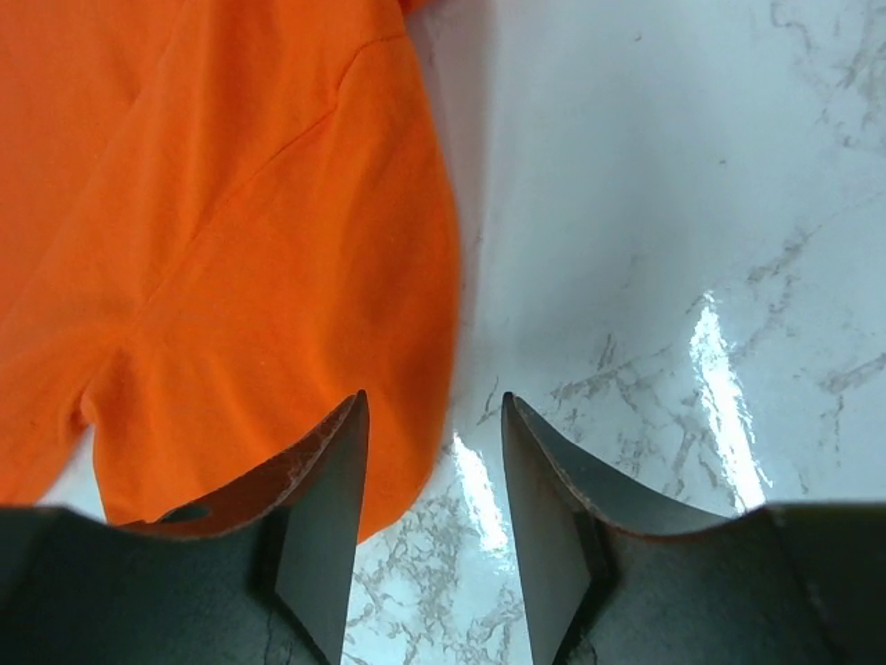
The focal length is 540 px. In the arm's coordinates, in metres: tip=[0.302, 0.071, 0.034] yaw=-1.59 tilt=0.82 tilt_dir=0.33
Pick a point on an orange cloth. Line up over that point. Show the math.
Orange cloth: pixel (229, 234)
Where the gripper would land: (459, 392)
Error right in the image ≈ -0.078 m
Error up in the image ≈ 0.051 m
Image right, in the arm's axes = (cos(yaw), sin(yaw)) = (cos(-1.59), sin(-1.59)) = (-0.019, -1.000)
Image up, in the arm's axes = (-sin(yaw), cos(yaw)) = (1.000, -0.019)
Move = error right × image right + error up × image up = -0.078 × (-0.019, -1.000) + 0.051 × (1.000, -0.019) = (0.052, 0.077) m
New position = tip + move = (0.302, 0.071) + (0.052, 0.077) = (0.354, 0.148) m
Length of the move = √(0.052² + 0.077²) = 0.093 m
Lined up already (within 0.02 m)? 0.093 ≥ 0.02, so no
